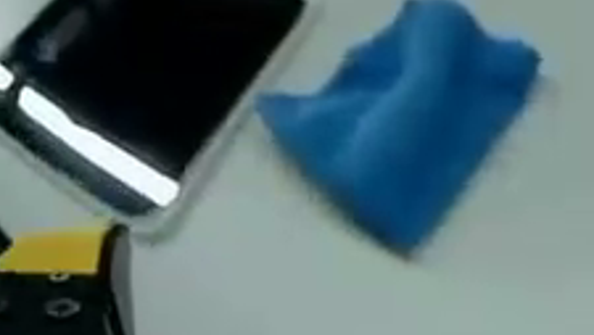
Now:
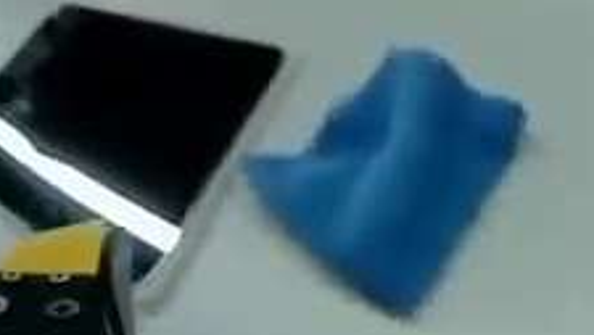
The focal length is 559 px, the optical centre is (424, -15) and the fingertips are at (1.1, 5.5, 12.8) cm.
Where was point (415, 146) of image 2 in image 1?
[427, 87]
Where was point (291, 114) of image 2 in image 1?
[308, 58]
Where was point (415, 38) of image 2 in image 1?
out of view
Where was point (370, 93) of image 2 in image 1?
[387, 39]
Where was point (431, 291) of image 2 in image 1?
[437, 229]
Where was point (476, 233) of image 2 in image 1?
[487, 173]
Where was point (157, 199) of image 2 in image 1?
[172, 140]
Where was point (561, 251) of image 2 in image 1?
[570, 197]
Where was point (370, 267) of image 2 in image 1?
[376, 203]
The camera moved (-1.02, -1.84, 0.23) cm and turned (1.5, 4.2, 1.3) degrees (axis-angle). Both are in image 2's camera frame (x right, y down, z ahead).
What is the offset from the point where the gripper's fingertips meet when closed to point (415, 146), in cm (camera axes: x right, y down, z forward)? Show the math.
In image 1: (427, 87)
Lens distortion: too large to triangulate
Estimated depth ~ 22.1 cm
Right of the camera = (x - centre x) * depth / focal length = (415 - 424) * 22.1 / 559 = -0.4 cm
Down from the camera = (y - centre y) * depth / focal length = (146 - (-15)) * 22.1 / 559 = 6.4 cm
From the fingertips = (right, down, depth) - fingertips = (-0.4, 6.4, 22.1) - (1.1, 5.5, 12.8) = (-1.5, 0.9, 9.3) cm
Is that point where the fingertips would close? no
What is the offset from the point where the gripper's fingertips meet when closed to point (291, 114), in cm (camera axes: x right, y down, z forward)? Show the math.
In image 1: (308, 58)
Lens distortion: too large to triangulate
Estimated depth ~ 26.9 cm
Right of the camera ~ -6.7 cm
Down from the camera ~ 6.5 cm
From the fingertips = (right, down, depth) - fingertips = (-6.7, 6.5, 26.9) - (1.1, 5.5, 12.8) = (-7.8, 1.0, 14.1) cm
Is that point where the fingertips would close? no
